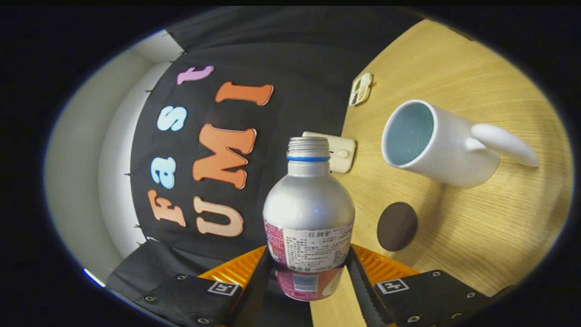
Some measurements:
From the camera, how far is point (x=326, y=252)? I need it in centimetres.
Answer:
9.9 cm
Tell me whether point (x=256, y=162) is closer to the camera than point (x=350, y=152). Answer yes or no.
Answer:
no
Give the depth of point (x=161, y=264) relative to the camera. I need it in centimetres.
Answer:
85.9 cm
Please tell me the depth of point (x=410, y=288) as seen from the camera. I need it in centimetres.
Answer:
5.1 cm
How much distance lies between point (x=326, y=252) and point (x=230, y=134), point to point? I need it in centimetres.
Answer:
83.5 cm
